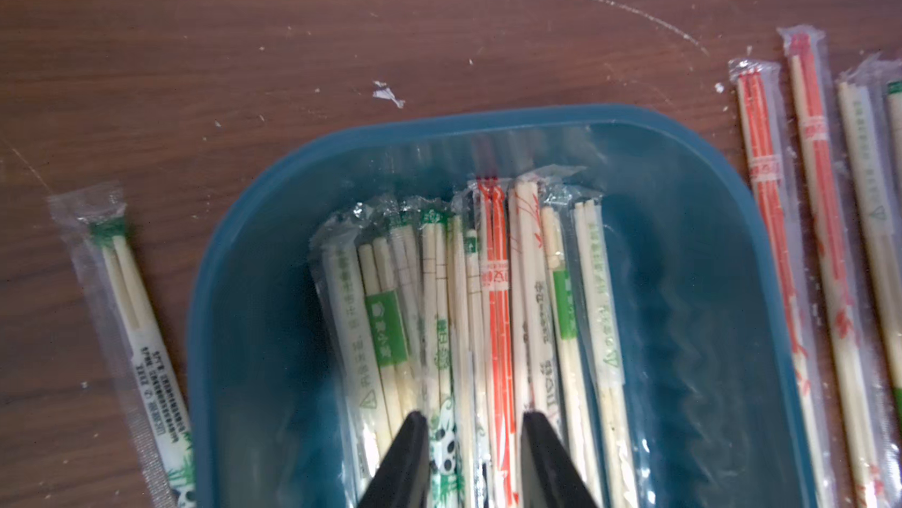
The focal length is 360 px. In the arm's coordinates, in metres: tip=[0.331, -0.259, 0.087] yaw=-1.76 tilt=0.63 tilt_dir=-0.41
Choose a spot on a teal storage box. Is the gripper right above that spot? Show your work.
Teal storage box: at (715, 419)
Spot straight below the gripper: (451, 363)
Gap right in the picture ≈ 0.094 m
Gap up in the picture ≈ -0.016 m
Picture right, in the arm's axes = (cos(yaw), sin(yaw)) = (cos(-1.76), sin(-1.76)) = (-0.188, -0.982)
Picture up, in the arm's axes = (-sin(yaw), cos(yaw)) = (0.982, -0.188)
Move = gap right × picture right + gap up × picture up = 0.094 × (-0.188, -0.982) + (-0.016) × (0.982, -0.188) = (-0.033, -0.089) m
Target = tip + move = (0.331, -0.259) + (-0.033, -0.089) = (0.298, -0.348) m
Length of the move = √((-0.033)² + (-0.089)²) = 0.095 m
Lined up (within 0.02 m)? 0.095 ≥ 0.02, so no
